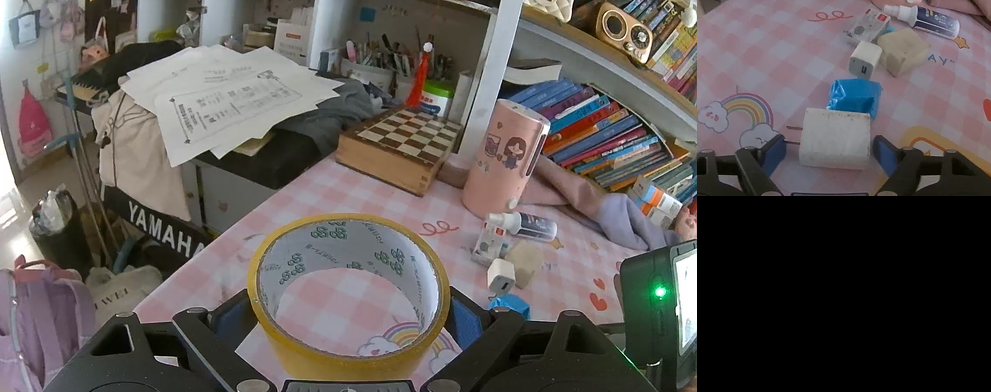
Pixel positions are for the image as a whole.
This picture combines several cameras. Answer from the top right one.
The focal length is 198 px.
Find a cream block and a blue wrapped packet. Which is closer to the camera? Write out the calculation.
Cream block: at (904, 51), depth ≈ 19.3 cm
Blue wrapped packet: at (854, 97), depth ≈ 16.0 cm
Comparison: 16.0 < 19.3
Answer: blue wrapped packet
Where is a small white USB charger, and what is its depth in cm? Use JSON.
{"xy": [865, 60], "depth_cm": 18.6}
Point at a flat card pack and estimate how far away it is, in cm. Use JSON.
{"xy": [868, 24], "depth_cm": 22.2}
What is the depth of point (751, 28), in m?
0.252
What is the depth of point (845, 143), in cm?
12.3
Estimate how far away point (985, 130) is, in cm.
16.9
